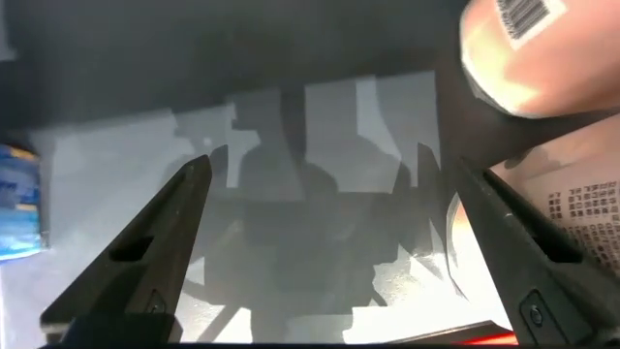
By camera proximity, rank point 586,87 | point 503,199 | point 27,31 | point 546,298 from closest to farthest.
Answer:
point 546,298
point 503,199
point 586,87
point 27,31

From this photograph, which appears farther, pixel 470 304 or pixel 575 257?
pixel 470 304

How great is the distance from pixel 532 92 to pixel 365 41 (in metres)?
0.089

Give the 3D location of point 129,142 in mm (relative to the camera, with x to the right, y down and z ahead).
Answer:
(-96, -20, 167)

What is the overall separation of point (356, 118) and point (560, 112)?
10.3 cm

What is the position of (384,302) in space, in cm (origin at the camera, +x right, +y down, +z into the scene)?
(3.6, 6.1, 15.7)

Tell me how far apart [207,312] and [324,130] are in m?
0.109

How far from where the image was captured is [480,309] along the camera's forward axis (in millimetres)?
153

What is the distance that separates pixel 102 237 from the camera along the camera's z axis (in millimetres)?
158

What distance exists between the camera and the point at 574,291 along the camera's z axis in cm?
6.9

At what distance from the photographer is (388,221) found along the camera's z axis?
164mm

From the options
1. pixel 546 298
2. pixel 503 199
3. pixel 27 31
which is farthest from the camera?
pixel 27 31

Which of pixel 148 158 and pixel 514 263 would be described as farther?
pixel 148 158

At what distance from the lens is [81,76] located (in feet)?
0.565

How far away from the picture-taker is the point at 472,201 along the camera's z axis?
0.365 ft

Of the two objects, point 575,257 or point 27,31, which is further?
point 27,31

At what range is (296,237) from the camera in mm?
161

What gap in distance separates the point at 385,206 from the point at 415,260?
30mm

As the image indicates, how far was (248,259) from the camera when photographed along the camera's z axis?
6.24 inches

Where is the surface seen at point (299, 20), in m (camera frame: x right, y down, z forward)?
(-0.007, -0.091, 0.182)

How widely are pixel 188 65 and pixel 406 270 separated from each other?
0.524 feet

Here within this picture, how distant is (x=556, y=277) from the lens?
2.84 inches

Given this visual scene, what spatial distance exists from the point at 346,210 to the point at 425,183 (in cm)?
4.5
